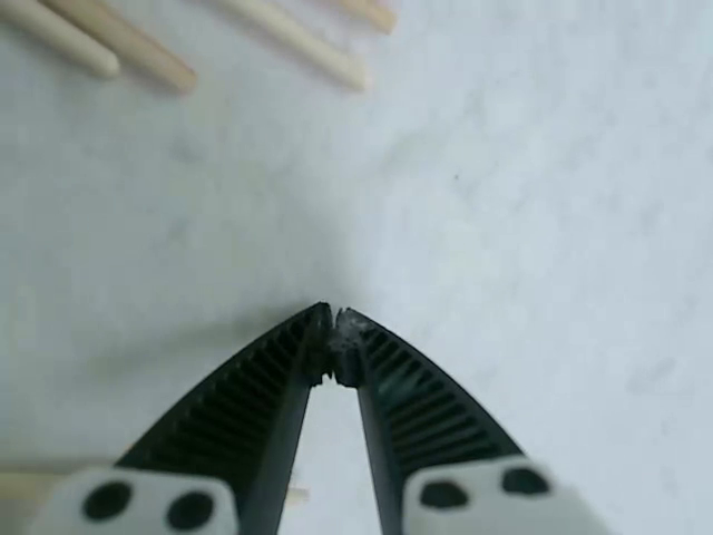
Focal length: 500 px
depth of pixel (342, 511) = 162 millimeters
pixel (276, 48) vs pixel (185, 454) closest = pixel (185, 454)
pixel (650, 501)/pixel (183, 330) farther from lens = pixel (650, 501)
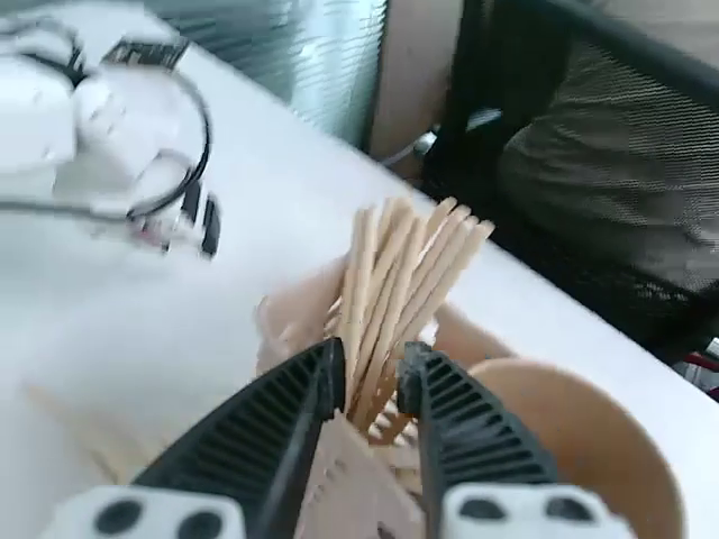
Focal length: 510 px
depth of pixel (258, 395) = 110 millimeters
pixel (187, 168) vs pixel (124, 465) closest = pixel (124, 465)
pixel (146, 458)/pixel (378, 198) farther from lens = pixel (378, 198)
